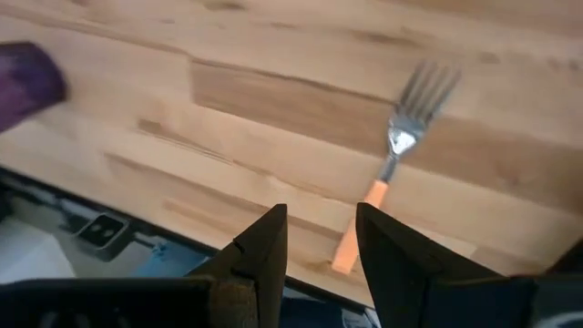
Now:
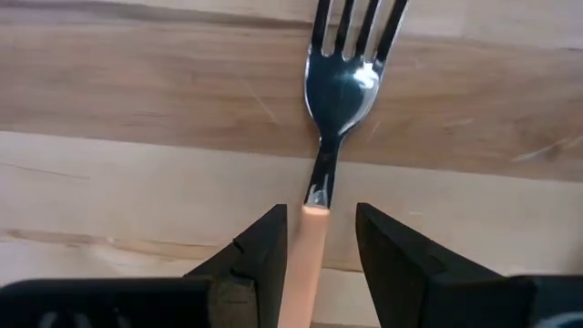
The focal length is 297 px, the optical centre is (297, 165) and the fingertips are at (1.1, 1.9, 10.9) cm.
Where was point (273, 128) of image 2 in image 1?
[369, 141]
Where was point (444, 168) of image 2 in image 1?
[452, 177]
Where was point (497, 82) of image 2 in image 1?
[488, 141]
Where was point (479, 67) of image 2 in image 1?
[479, 133]
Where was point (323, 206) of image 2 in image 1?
[385, 182]
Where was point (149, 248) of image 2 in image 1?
[297, 183]
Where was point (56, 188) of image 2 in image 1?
[262, 146]
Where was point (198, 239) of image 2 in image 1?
[321, 184]
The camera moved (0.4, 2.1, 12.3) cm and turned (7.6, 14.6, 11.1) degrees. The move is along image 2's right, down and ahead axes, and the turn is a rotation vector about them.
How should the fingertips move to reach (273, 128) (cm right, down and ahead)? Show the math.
Match in image 1: (369, 141)
Lens distortion: small
Without the rotation = (369, 141) rotated by (-7.6, -14.6, -11.1) degrees = (290, 175)
Parallax in y = 175 - 128 = 47 px
Pixels from centre = 175 - 165 = 10 px
Depth = (focal length · move down - pixels from centre · move ahead) / parallax = (297 · 2.1 - 10 · 12.3) / 47 = (623.7 - 123) / 47 = 500.7 / 47 = 10.7 cm
Right of the camera = (x - centre x) · depth / focal length = (273 - 297) · 10.7 / 297 = -0.9 cm
Down from the camera = (y - centre y) · depth / focal length = (128 - 165) · 10.7 / 297 = -1.3 cm
From the fingertips = (right, down, depth) - fingertips = (-0.9, -1.3, 10.7) - (1.1, 1.9, 10.9) = (-2.0, -3.2, -0.2) cm
Between the fingers? no
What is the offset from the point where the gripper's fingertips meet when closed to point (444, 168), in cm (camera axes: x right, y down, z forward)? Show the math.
Match in image 1: (452, 177)
Lens distortion: small
Without the rotation = (452, 177) rotated by (-7.6, -14.6, -11.1) degrees = (370, 193)
Parallax in x = 370 - 444 = -74 px
Pixels from centre = 370 - 297 = 73 px
Depth = (focal length · move right - pixels from centre · move ahead) / parallax = (297 · 0.4 - 73 · 12.3) / (-74) = (118.8 - 897.9) / (-74) = -779.1 / (-74) = 10.5 cm
Right of the camera = (x - centre x) · depth / focal length = (444 - 297) · 10.5 / 297 = 5.2 cm
Down from the camera = (y - centre y) · depth / focal length = (168 - 165) · 10.5 / 297 = 0.1 cm
From the fingertips = (right, down, depth) - fingertips = (5.2, 0.1, 10.5) - (1.1, 1.9, 10.9) = (4.1, -1.8, -0.4) cm
Between the fingers? maybe
